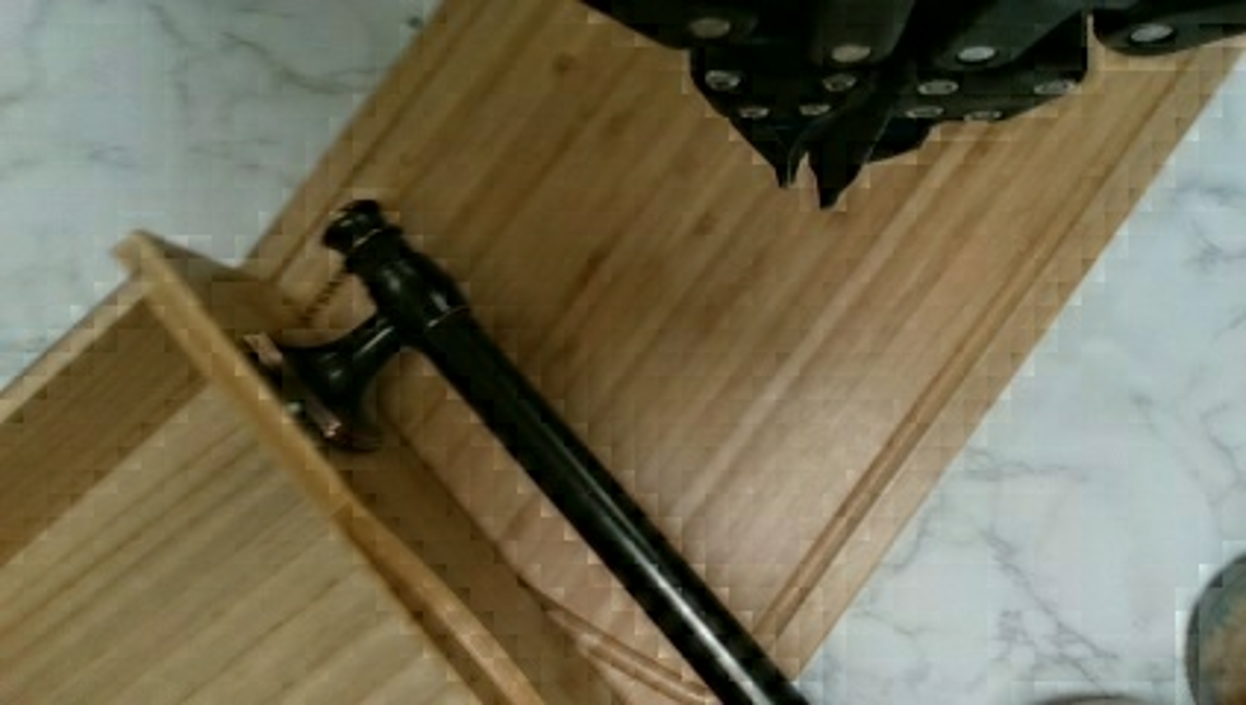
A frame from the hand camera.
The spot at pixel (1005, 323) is 1.6 cm above the countertop.
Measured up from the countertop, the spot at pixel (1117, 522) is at 0.0 cm.
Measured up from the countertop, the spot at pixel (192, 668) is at 3.1 cm.
